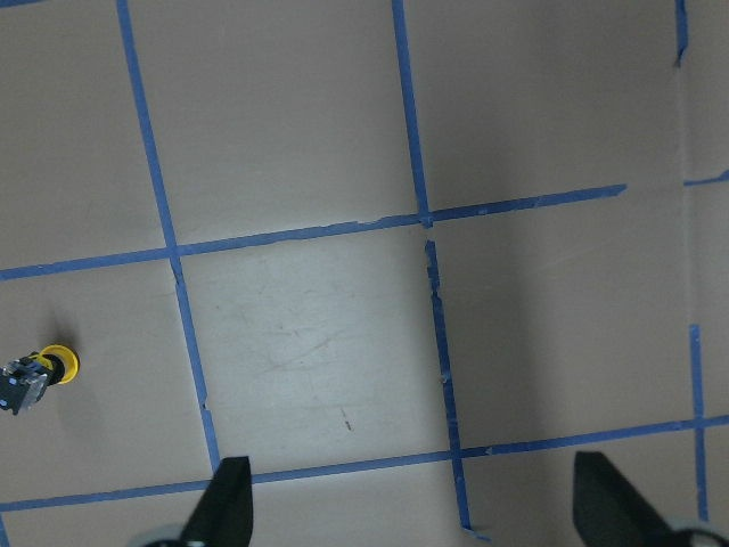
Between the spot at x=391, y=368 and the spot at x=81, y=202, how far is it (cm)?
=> approx 33 centimetres
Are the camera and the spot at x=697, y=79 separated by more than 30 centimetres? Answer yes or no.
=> yes
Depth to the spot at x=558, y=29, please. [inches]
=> I'd estimate 18 inches.
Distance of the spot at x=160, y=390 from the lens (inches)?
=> Around 20 inches.
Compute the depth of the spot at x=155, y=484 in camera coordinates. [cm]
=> 54 centimetres, roughly.
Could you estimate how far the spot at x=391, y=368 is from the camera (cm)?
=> Looks like 51 centimetres.
